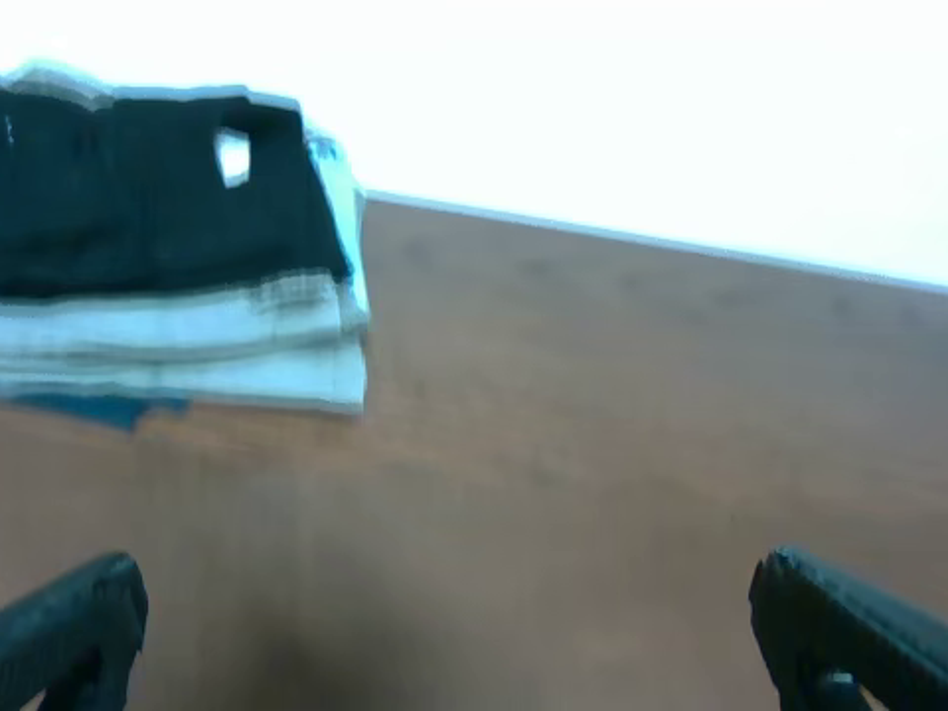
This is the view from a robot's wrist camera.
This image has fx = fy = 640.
**how far sideways is the black garment @ (76,204) from the tool tip
Use cm.**
20.2 centimeters left

**Work out how far left or right the dark fabric @ (111,411) is from the claw. Use cm.**
18.7 centimeters left

